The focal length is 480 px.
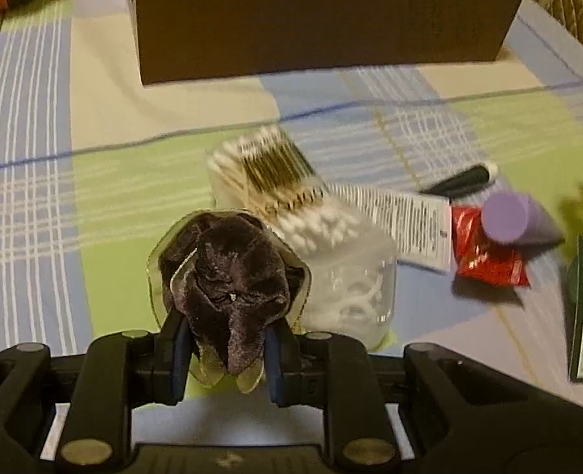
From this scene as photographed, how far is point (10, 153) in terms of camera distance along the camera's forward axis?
0.267 metres

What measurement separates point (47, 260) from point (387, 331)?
18.2 cm

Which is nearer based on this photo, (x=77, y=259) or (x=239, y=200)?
(x=239, y=200)

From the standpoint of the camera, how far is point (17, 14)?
35.5 centimetres

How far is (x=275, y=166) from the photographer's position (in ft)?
0.744

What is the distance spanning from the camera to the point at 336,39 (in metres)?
0.340

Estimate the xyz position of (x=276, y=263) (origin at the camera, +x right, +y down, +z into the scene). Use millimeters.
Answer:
(-4, 7, 132)

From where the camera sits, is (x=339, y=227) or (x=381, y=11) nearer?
(x=339, y=227)

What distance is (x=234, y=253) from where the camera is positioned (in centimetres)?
13.1

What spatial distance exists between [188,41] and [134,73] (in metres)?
0.055

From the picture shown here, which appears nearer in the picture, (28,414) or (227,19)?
(28,414)

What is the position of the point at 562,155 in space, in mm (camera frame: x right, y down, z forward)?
(229, -62, 353)

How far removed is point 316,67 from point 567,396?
0.291 m

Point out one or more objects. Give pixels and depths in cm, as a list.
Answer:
- cloth (13, 172): 26.0 cm

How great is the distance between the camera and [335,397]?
82mm

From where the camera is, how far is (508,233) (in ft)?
0.752

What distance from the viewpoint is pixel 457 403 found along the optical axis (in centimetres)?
7.6

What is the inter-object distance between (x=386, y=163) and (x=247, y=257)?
204 millimetres
